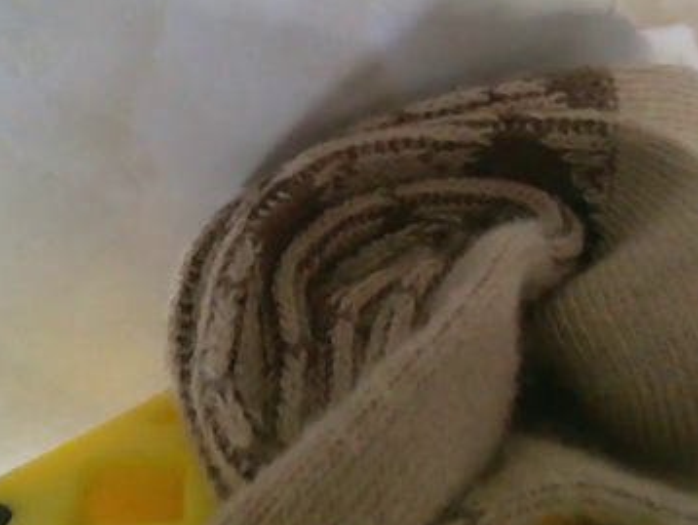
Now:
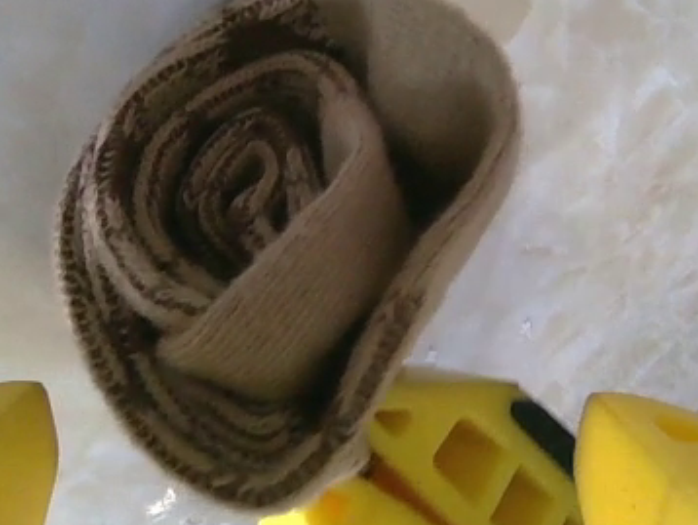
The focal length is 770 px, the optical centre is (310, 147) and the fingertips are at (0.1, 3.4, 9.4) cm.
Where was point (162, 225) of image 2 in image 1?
[304, 301]
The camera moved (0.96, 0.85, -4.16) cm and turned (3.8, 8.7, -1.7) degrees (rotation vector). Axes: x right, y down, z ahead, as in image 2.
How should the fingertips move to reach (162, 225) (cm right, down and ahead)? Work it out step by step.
In image 1: (304, 301)
Lens distortion: small
With the camera's turn undone = (304, 301) rotated by (-3.8, -8.7, 1.7) degrees = (179, 355)
Parallax in y = 355 - 225 = 130 px
Pixels from centre = 355 - 147 = 208 px
Depth = (focal length · move down - pixels from centre · move ahead) / parallax = (770 · 0.85 - 208 · (-4.16)) / 130 = (654.5 - (-865.28)) / 130 = 1519.78 / 130 = 11.7 cm
Right of the camera = (x - centre x) · depth / focal length = (162 - 310) · 11.7 / 770 = -2.2 cm
Down from the camera = (y - centre y) · depth / focal length = (225 - 147) · 11.7 / 770 = 1.2 cm
From the fingertips = (right, down, depth) - fingertips = (-2.2, 1.2, 11.7) - (0.1, 3.4, 9.4) = (-2.3, -2.2, 2.3) cm
Would closing now pinch that exact spot? no
